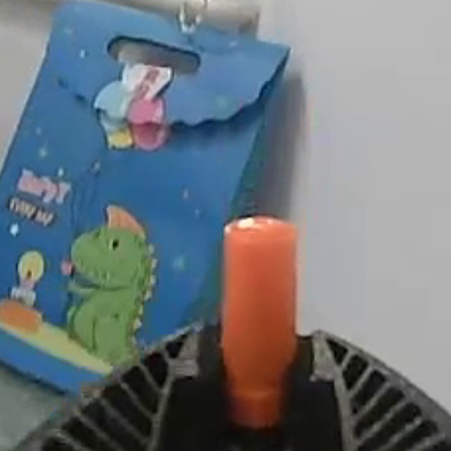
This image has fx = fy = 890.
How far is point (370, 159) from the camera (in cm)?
57.2
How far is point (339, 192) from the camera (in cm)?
58.8
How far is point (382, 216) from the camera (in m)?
0.567
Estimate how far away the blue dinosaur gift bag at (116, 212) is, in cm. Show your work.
Real span ≈ 25.3 cm
Opposite edges: (53, 385), (182, 32)
Apparent span = √((182 − 53)² + (385 − 32)²) = 376 px
Depth = focal length × real span ÷ apparent span = 890 × 25.3 ÷ 376 = 59.9 cm
